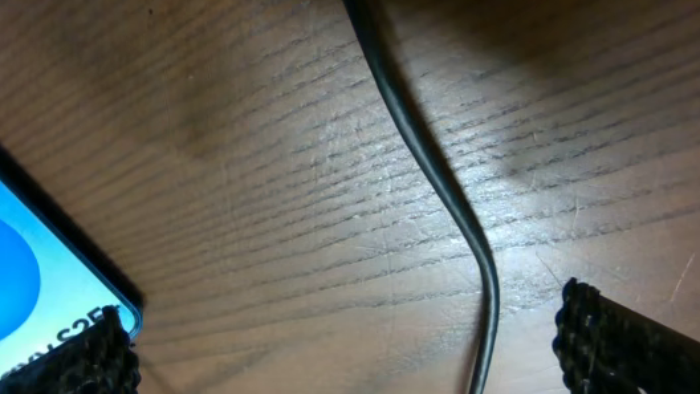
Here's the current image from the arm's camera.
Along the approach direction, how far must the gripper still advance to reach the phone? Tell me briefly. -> Close to 5.7 cm.
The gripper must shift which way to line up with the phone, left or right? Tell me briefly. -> Looks like left.
